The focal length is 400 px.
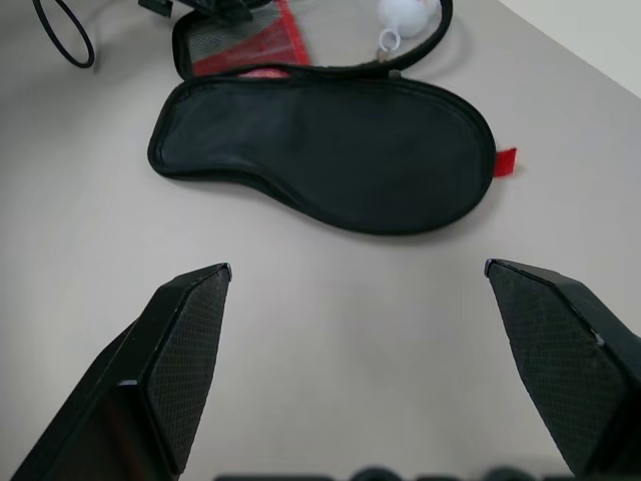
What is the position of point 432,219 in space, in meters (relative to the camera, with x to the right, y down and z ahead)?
(0.078, -0.015, 0.270)

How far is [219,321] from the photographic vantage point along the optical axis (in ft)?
0.320

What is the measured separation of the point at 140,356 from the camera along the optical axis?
0.062 m

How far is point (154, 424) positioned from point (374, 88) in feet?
1.079

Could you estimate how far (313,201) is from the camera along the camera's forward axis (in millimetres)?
279

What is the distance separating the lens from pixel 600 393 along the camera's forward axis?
0.063 m

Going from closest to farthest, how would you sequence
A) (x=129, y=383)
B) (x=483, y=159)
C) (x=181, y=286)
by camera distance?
(x=129, y=383), (x=181, y=286), (x=483, y=159)

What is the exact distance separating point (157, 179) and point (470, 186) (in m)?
0.240

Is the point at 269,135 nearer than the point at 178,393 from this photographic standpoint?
No

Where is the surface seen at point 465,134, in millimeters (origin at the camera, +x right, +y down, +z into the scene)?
(118, -86, 314)

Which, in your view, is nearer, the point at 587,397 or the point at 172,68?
the point at 587,397

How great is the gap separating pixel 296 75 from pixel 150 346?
1.061ft

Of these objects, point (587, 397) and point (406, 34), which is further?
point (406, 34)

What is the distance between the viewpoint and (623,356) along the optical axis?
60mm

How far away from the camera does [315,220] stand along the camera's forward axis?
0.290 metres

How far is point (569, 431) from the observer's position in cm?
7.1

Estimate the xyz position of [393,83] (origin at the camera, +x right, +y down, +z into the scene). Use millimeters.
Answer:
(65, -137, 338)

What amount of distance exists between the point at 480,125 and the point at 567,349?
277 millimetres

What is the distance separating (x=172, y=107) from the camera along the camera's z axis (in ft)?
1.085

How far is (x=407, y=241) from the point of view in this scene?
277 millimetres

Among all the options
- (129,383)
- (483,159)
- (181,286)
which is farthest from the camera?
(483,159)

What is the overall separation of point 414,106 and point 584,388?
299 mm
